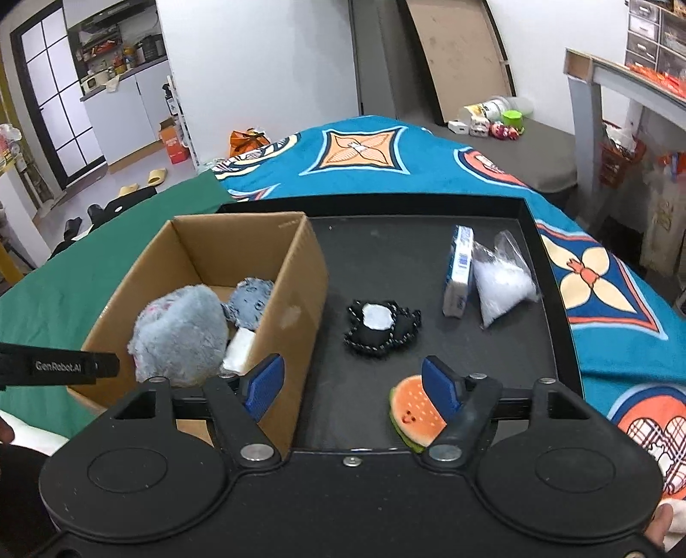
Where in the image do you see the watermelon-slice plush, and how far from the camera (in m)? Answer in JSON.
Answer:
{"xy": [414, 414], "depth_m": 0.206}

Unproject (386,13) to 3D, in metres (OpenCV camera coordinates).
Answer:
(0.082, -0.660, 0.574)

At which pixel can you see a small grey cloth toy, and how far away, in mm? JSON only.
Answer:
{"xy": [249, 301], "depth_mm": 289}

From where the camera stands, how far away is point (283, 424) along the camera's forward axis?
0.193 metres

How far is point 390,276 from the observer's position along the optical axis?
335 mm

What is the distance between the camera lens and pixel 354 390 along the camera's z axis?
0.840 ft

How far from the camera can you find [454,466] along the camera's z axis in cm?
5.1

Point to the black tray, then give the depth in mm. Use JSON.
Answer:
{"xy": [553, 275], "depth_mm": 269}

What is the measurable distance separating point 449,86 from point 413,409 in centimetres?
78.5

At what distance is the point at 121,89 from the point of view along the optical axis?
65.05 inches

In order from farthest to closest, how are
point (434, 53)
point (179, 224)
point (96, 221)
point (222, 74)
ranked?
point (222, 74)
point (96, 221)
point (434, 53)
point (179, 224)

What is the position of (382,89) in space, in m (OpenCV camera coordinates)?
(0.149, -0.965, 1.386)

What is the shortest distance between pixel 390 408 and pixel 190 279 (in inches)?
9.62

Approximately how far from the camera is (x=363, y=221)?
40.1 centimetres

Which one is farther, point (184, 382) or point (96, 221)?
point (96, 221)

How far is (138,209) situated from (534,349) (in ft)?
2.303

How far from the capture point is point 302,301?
0.780 feet

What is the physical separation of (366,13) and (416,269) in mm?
1514

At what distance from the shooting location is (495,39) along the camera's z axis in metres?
0.703

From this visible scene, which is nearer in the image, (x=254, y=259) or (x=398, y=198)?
(x=254, y=259)
